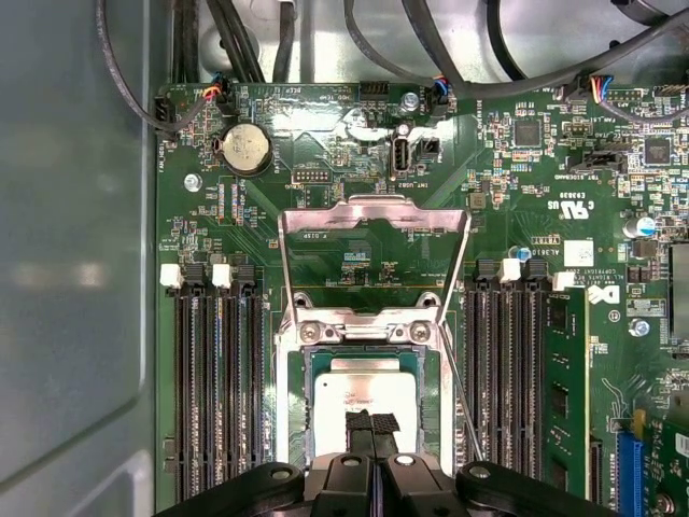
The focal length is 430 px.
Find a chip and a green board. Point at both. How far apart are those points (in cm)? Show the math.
Chip: pixel (528, 129), depth ≈ 18.6 cm
Green board: pixel (506, 166), depth ≈ 18.6 cm
Offset in the image plane ≈ 1.9 cm
Depth offset = 18.6 − 18.6 = 0.0 cm
Total distance = √(offset in the image plane² + depth offset²) = √(1.9² + 0.0²) = 1.9 cm
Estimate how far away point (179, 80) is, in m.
0.197
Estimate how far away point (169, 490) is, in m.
0.182
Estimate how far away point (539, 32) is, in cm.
20.1
